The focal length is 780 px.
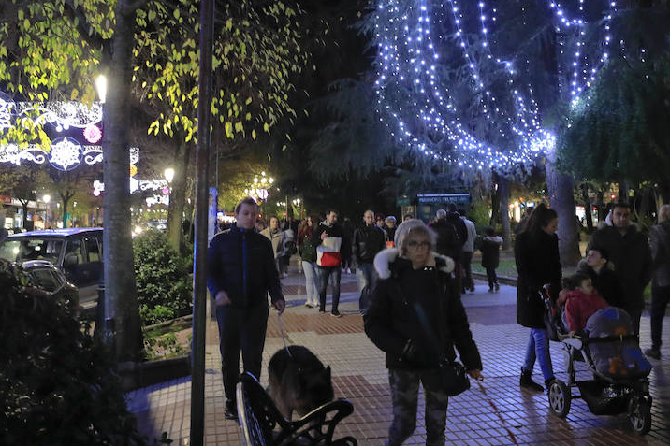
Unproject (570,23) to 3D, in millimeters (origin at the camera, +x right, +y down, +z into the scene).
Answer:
(5416, -4588, 17666)

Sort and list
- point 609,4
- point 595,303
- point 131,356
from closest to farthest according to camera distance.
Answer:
point 595,303 → point 131,356 → point 609,4

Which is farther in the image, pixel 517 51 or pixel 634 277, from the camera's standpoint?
pixel 517 51

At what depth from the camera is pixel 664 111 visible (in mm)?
14468

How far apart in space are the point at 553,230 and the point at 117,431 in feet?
19.2

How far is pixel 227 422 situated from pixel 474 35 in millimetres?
14557

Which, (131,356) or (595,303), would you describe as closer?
(595,303)

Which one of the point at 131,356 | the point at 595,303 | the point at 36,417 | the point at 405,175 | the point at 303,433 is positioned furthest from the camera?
the point at 405,175

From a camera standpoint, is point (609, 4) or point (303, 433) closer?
point (303, 433)

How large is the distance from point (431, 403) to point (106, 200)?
601 centimetres

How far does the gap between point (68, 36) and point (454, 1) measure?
10.4m

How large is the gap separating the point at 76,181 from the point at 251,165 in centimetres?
1059

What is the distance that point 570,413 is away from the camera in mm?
7351

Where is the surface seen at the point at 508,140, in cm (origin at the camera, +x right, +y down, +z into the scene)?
(463, -221, 2072)

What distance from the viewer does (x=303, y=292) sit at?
20290 millimetres

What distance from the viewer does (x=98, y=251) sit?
615 inches

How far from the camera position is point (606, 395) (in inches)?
260

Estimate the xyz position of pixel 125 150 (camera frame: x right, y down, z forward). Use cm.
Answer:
(-263, -92, 982)

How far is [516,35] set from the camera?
18695 mm

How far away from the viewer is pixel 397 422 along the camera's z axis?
5.24 meters

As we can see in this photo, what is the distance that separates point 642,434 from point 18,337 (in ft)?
17.3

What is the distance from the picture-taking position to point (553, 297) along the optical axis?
794cm

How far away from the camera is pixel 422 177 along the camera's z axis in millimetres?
36072
